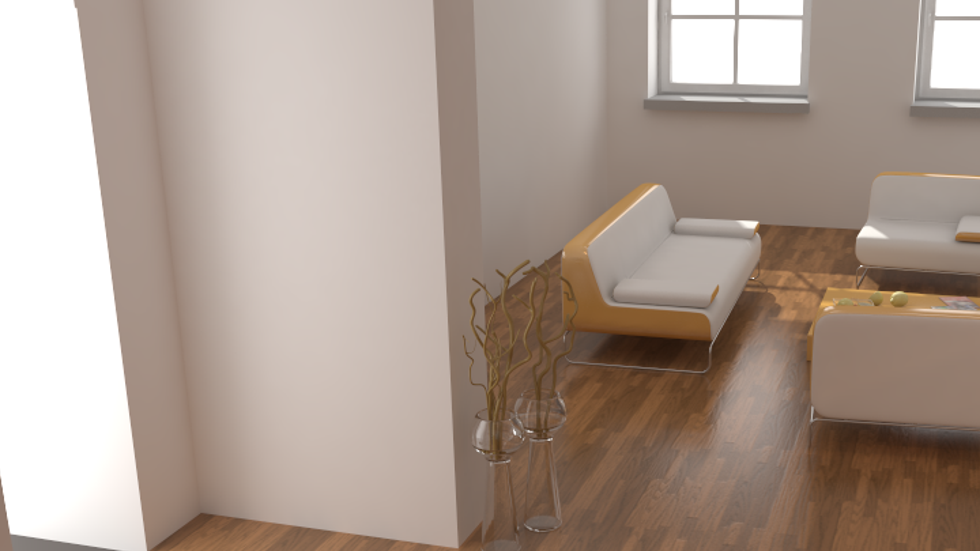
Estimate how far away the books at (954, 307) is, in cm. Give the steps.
Opposite edges: (930, 307), (978, 308)
Real size ≈ 27.3 cm
Size in the image = √((978 − 930)² + (308 − 307)²) = 48 px
Focal length ≈ 1210 px
Depth = focal length × real size ÷ size in the image = 1210 × 27.3 ÷ 48 = 688.2 cm
